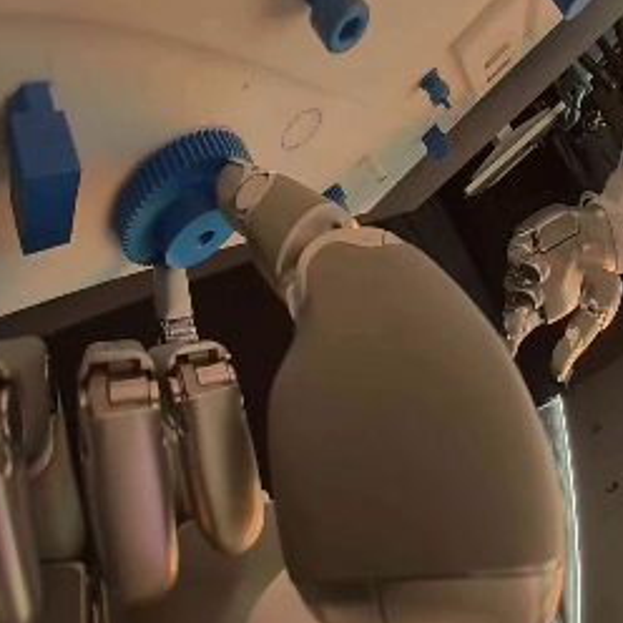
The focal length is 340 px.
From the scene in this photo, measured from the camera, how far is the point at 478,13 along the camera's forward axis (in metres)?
0.156

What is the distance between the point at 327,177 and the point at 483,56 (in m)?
0.130

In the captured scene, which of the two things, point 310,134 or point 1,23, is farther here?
point 310,134

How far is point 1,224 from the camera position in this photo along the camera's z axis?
0.078m

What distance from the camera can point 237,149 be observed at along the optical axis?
0.122m

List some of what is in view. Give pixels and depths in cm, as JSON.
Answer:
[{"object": "gear", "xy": [179, 194], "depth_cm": 11.4}]

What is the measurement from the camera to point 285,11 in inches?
3.44

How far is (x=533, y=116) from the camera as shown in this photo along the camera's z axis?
127.6 centimetres

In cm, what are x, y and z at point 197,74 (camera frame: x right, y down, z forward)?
(-3.3, -5.7, 8.8)

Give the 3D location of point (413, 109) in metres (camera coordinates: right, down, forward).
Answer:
(0.074, -0.114, 0.222)

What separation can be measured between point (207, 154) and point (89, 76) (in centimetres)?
4.9

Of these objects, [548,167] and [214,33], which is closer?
[214,33]

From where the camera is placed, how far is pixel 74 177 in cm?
5.8

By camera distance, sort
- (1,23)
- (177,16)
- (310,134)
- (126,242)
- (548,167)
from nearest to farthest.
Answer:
(1,23), (177,16), (126,242), (310,134), (548,167)

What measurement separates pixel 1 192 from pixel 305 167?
0.158 metres

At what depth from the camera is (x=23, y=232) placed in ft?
0.189

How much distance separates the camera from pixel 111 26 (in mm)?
59
